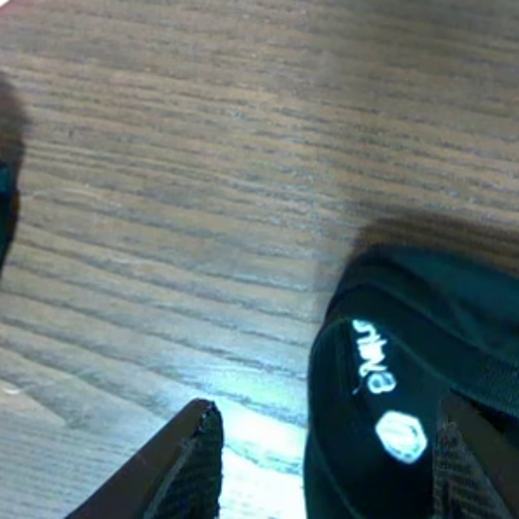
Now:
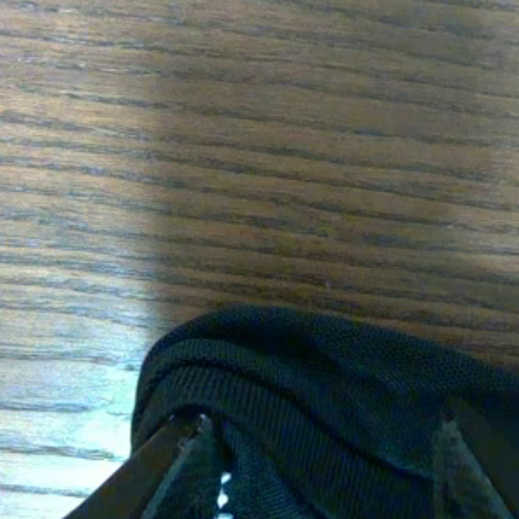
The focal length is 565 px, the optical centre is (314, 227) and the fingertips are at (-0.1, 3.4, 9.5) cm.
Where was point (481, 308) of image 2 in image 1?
out of view
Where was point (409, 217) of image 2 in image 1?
out of view
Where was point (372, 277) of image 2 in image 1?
[494, 229]
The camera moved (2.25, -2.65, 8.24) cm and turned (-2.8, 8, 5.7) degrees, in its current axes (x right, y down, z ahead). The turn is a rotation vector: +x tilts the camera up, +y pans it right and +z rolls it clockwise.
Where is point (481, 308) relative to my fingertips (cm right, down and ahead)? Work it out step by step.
In image 1: out of view, so can't triangulate
Depth by eye ≈ 13.1 cm
Right of the camera = (x - centre x) × depth / focal length = (481 - 314) × 13.1 / 565 = 3.9 cm
Down from the camera = (y - centre y) × depth / focal length = (308 - 227) × 13.1 / 565 = 1.9 cm
From the fingertips = (right, down, depth) - fingertips = (3.9, 1.9, 13.1) - (-0.1, 3.4, 9.5) = (4.0, -1.5, 3.6) cm
Between the fingers? no
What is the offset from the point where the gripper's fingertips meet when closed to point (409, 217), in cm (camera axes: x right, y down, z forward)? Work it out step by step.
In image 1: out of view, so can't triangulate
Depth by eye ≈ 12.9 cm
Right of the camera = (x - centre x) × depth / focal length = (409 - 314) × 12.9 / 565 = 2.2 cm
Down from the camera = (y - centre y) × depth / focal length = (217 - 227) × 12.9 / 565 = -0.2 cm
From the fingertips = (right, down, depth) - fingertips = (2.2, -0.2, 12.9) - (-0.1, 3.4, 9.5) = (2.3, -3.6, 3.4) cm
Between the fingers? no
